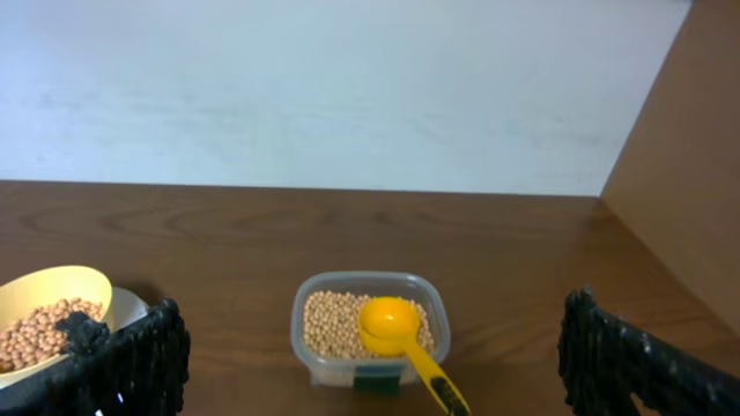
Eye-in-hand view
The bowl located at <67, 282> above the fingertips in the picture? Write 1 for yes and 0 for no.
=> 1
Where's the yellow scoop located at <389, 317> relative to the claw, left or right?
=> Right
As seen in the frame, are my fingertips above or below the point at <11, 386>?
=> Above
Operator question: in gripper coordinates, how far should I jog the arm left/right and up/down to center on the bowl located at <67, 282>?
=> Left by 31.4 cm, down by 16.3 cm
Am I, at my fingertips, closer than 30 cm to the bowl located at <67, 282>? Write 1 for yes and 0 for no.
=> 0
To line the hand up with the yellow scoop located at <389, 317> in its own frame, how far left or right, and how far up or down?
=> Right by 2.3 cm, down by 20.2 cm
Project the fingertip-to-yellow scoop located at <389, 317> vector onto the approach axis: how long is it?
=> Around 24.2 cm
